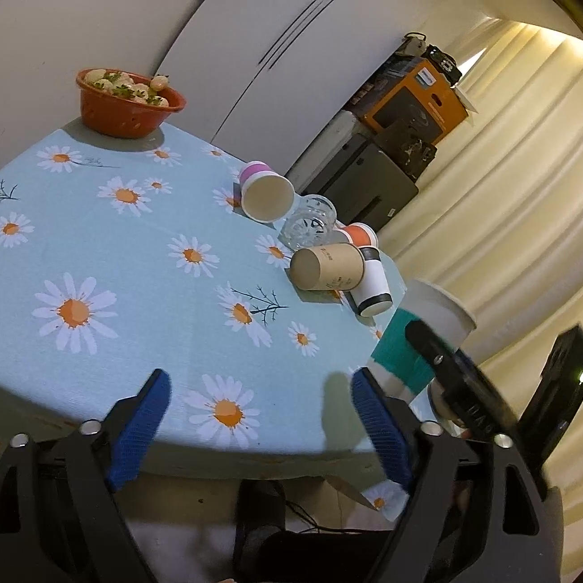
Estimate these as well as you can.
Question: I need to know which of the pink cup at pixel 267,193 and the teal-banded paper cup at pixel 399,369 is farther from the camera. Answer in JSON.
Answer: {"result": "pink cup"}

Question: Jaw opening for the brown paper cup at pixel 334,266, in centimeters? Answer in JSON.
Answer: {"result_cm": 5.5}

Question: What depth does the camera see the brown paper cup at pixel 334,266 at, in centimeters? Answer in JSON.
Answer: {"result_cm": 32.5}

